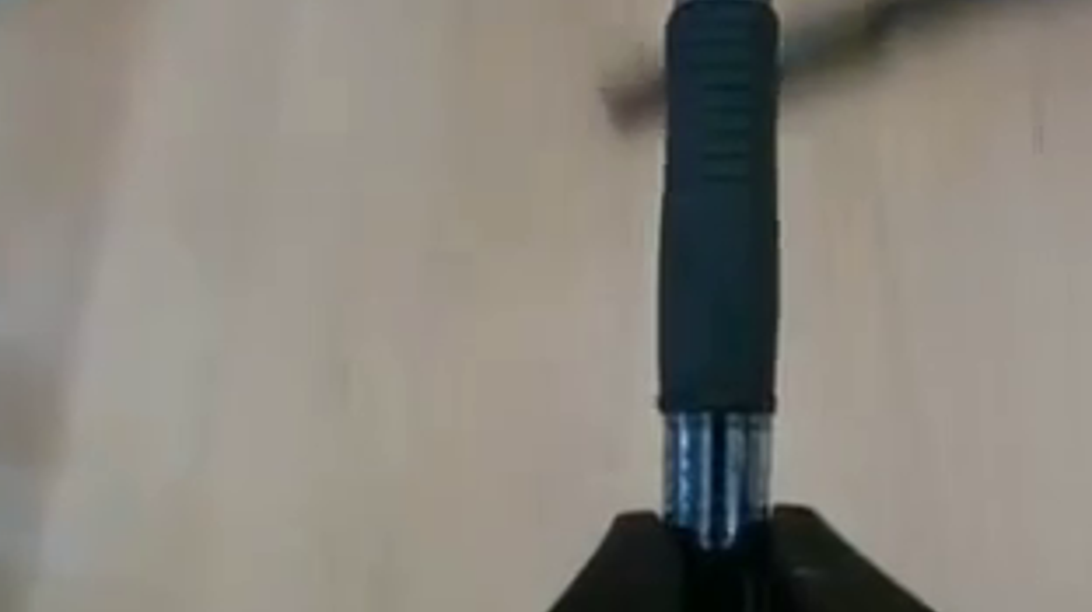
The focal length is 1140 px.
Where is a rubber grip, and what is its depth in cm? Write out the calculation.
Pixel: (722, 29)
Opposite edges: (719, 1), (719, 410)
Apparent span = 410 - 1 = 409 px
Real span ≈ 3.5 cm
Depth = focal length · real span / apparent span = 1140 · 3.5 / 409 = 9.8 cm
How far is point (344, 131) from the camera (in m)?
0.26
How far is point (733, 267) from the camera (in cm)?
9.2
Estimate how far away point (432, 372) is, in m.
0.22
